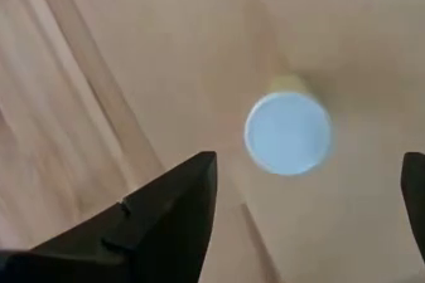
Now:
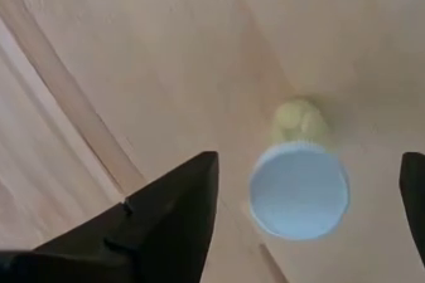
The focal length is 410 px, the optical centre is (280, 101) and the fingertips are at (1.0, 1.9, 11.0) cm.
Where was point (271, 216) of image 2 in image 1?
[263, 150]
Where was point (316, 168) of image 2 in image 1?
[304, 113]
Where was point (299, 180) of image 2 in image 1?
[290, 121]
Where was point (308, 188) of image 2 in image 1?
[297, 128]
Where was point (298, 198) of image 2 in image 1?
[287, 136]
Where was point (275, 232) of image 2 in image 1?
[265, 163]
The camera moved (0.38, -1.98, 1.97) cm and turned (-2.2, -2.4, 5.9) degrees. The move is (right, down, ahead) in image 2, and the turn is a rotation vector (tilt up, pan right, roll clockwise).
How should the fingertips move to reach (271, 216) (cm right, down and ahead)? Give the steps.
Same point in image 1: (263, 150)
Lens distortion: small
Without the rotation = (263, 150) rotated by (2.2, 2.4, -5.9) degrees = (284, 135)
Disparity in y = 135 − 216 = -81 px
Pixels from centre = 135 − 101 = 34 px
Depth = (focal length × move down − pixels from centre × move ahead) ÷ disparity = (410 × (-1.98) − 34 × 1.97) ÷ (-81) = (-811.8 − 66.98) ÷ (-81) = -878.78 ÷ (-81) = 10.8 cm
Right of the camera = (x − centre x) × depth ÷ focal length = (271 − 280) × 10.8 ÷ 410 = -0.2 cm
Down from the camera = (y − centre y) × depth ÷ focal length = (216 − 101) × 10.8 ÷ 410 = 3.0 cm
From the fingertips = (right, down, depth) − fingertips = (-0.2, 3.0, 10.8) − (1.0, 1.9, 11.0) = (-1.2, 1.1, -0.2) cm
Between the fingers? maybe
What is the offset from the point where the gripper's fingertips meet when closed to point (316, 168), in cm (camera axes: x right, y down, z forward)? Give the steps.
Same point in image 1: (304, 113)
Lens distortion: small
Without the rotation = (304, 113) rotated by (2.2, 2.4, -5.9) degrees = (322, 94)
Disparity in y = 94 − 168 = -74 px
Pixels from centre = 94 − 101 = -7 px
Depth = (focal length × move down − pixels from centre × move ahead) ÷ disparity = (410 × (-1.98) − (-7) × 1.97) ÷ (-74) = (-811.8 − (-13.79)) ÷ (-74) = -798.01 ÷ (-74) = 10.8 cm
Right of the camera = (x − centre x) × depth ÷ focal length = (316 − 280) × 10.8 ÷ 410 = 0.9 cm
Down from the camera = (y − centre y) × depth ÷ focal length = (168 − 101) × 10.8 ÷ 410 = 1.8 cm
From the fingertips = (right, down, depth) − fingertips = (0.9, 1.8, 10.8) − (1.0, 1.9, 11.0) = (-0.1, -0.1, -0.2) cm
Between the fingers? yes
